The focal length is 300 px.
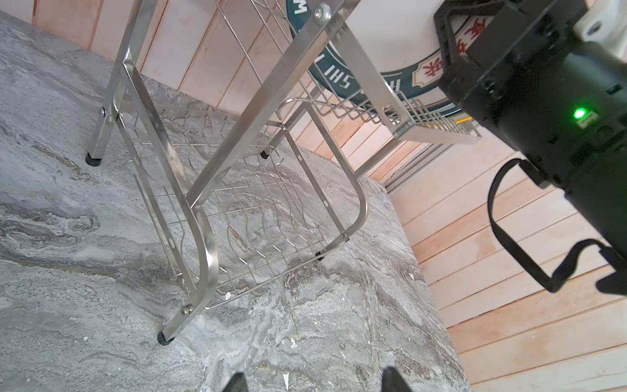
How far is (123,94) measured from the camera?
31.8 centimetres

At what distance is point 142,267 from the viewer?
1.139 ft

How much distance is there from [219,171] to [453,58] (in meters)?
0.181

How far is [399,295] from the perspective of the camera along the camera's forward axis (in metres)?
0.677

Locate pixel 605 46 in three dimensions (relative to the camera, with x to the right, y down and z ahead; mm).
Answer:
(129, -61, 135)

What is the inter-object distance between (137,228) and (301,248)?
0.874 ft

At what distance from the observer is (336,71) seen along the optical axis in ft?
0.809

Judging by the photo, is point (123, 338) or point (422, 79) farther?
point (123, 338)

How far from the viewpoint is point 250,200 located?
1.720 ft

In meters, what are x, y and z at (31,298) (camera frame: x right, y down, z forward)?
(-0.256, 0.087, 0.269)

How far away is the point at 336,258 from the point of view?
59.8 centimetres

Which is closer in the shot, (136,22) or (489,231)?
(136,22)

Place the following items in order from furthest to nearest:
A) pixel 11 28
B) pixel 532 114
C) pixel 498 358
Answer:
pixel 498 358 → pixel 11 28 → pixel 532 114

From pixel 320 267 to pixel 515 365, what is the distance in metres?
0.540

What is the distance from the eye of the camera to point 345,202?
2.431 ft

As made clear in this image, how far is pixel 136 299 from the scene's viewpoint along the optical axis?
32.5 cm

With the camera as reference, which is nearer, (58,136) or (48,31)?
(58,136)

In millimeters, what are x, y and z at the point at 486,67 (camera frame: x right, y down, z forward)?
(83, -58, 146)

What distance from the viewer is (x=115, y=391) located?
271mm

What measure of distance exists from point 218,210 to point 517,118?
0.405m

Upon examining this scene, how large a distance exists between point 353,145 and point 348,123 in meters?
0.084

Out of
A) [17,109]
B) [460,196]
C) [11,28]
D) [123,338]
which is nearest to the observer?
[123,338]
